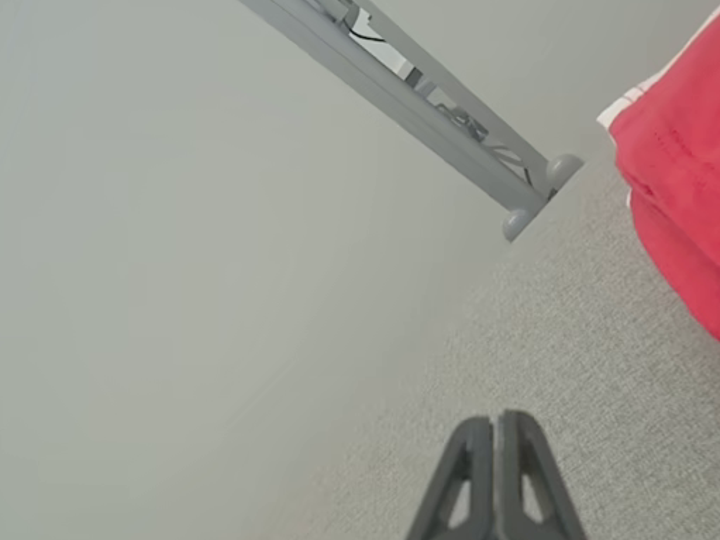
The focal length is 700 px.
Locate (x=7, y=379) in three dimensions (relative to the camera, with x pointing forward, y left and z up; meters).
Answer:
(0.842, 0.385, -0.124)

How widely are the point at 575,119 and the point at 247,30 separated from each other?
0.32 meters

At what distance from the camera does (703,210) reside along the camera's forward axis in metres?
0.17

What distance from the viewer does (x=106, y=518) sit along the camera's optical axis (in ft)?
3.13

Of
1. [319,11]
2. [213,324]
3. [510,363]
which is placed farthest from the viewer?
[213,324]

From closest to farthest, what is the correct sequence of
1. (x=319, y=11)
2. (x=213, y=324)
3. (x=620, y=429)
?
1. (x=620, y=429)
2. (x=319, y=11)
3. (x=213, y=324)

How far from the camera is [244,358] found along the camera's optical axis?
0.83 metres

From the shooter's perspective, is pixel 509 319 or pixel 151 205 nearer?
pixel 509 319

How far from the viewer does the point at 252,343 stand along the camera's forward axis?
816 millimetres

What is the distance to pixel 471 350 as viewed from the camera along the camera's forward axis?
0.38 metres

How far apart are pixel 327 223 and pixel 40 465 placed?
48.1 centimetres

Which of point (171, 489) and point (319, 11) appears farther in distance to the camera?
point (171, 489)

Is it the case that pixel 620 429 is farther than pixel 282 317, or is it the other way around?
pixel 282 317

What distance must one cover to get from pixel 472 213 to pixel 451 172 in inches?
2.10

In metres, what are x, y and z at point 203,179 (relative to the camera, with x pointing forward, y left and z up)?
(0.722, 0.148, 0.086)

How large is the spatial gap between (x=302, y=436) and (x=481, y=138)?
0.43 m

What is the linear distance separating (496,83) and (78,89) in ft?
1.24

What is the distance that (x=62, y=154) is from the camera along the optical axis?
0.71m

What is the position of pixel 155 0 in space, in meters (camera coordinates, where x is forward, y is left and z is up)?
(0.643, 0.169, 0.227)

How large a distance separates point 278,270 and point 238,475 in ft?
1.02

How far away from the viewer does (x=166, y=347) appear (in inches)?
32.39

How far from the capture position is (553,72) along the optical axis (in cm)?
66.3

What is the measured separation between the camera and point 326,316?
31.30 inches
